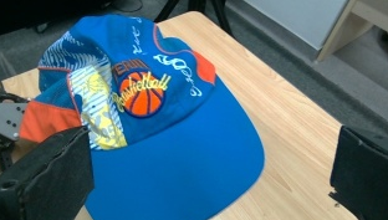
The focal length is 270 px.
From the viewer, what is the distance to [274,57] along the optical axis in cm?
157.1

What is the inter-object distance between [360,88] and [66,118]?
159.7cm

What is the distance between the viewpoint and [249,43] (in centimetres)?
164.1

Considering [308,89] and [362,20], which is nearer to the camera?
[308,89]

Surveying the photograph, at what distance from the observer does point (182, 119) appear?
202 mm

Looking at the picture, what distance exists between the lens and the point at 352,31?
1580 millimetres

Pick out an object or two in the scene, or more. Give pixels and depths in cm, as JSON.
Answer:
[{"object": "blue cap", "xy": [174, 150], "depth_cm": 19.1}]

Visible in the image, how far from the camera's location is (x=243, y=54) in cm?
63.0

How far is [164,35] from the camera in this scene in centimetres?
65.1

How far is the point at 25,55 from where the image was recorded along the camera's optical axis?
142.5cm

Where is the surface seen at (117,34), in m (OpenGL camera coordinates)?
(-0.065, 0.064, -0.229)

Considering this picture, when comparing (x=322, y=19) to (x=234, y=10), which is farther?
(x=234, y=10)

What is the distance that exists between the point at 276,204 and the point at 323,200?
0.078m

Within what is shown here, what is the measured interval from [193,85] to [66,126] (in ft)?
0.363

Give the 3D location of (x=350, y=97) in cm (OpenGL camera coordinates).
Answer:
(81.0, 6.4, -141.5)

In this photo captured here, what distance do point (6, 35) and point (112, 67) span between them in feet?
5.588

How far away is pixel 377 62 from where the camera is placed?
1.620 m

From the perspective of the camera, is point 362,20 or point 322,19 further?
point 362,20
